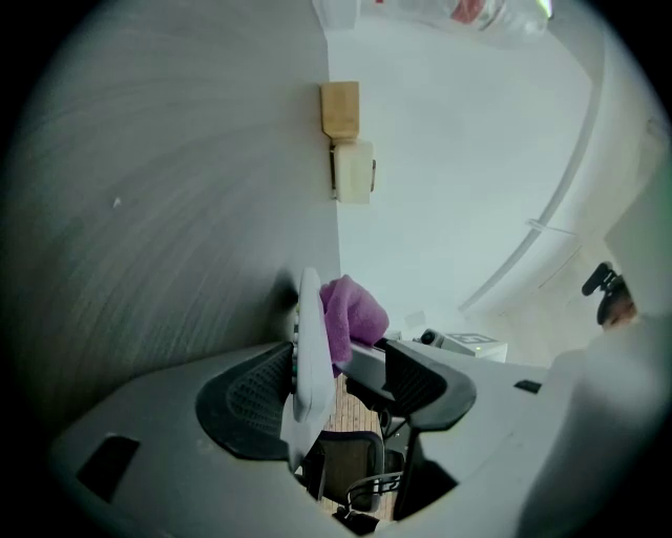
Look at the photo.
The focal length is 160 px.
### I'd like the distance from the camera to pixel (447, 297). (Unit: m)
1.353 m

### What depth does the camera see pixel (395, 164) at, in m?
0.551 m

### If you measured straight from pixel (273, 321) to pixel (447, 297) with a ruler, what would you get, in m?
1.678 m

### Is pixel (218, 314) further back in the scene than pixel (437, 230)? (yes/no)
no

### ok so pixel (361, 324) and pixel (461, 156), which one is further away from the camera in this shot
pixel (461, 156)

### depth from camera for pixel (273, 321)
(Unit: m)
0.125 m

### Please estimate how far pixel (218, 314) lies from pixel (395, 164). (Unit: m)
0.708 m

